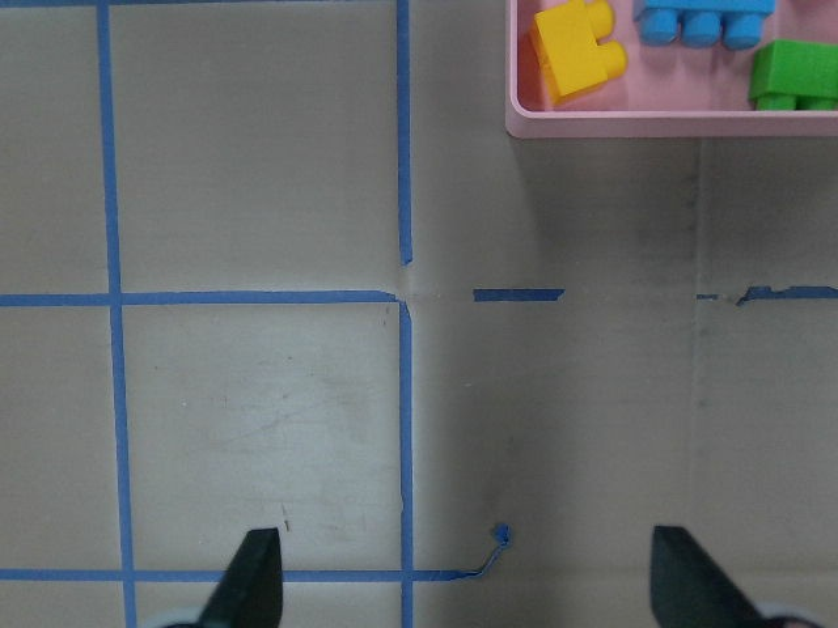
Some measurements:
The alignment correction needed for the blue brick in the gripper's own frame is 19.3 centimetres right and 24.2 centimetres up.
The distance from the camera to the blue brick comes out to 44.6 centimetres.
